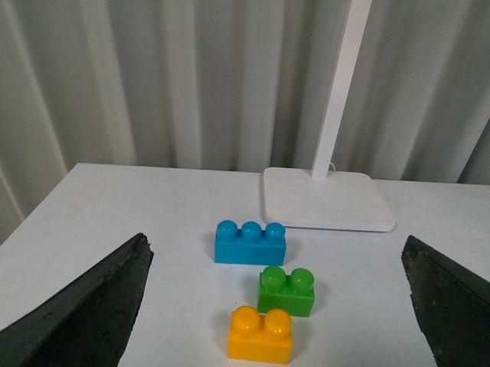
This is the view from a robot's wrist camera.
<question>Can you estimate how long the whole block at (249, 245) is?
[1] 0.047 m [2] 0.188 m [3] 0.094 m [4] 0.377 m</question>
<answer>3</answer>
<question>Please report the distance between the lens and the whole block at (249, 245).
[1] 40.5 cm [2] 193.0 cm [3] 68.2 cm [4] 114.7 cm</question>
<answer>1</answer>
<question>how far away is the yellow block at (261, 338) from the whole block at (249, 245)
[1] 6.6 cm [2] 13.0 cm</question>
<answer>2</answer>
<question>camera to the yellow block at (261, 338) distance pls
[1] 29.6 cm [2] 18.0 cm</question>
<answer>1</answer>
